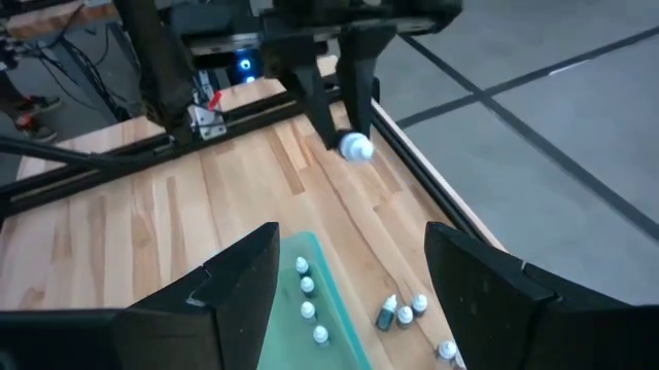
[request] The pale cap at (356,147): less than 42 cm from camera? True or false?
[reply] true
[request] How far away from the viewer does the spot at pixel (140,223) sit?
[reply] 59.2 cm
[request] Which is closer to the camera if you compare the spot at pixel (339,198) and the spot at pixel (619,131)?
[reply] the spot at pixel (339,198)
[request] In this picture, how far from the camera is the spot at pixel (118,289)?
[reply] 51.4 cm
[request] The spot at pixel (126,23) — depth?
[reply] 45.5 cm
[request] What's the depth to the spot at pixel (613,245)?
[reply] 136.0 cm
[request] camera to the spot at pixel (97,297) distance pls
[reply] 50.9 cm
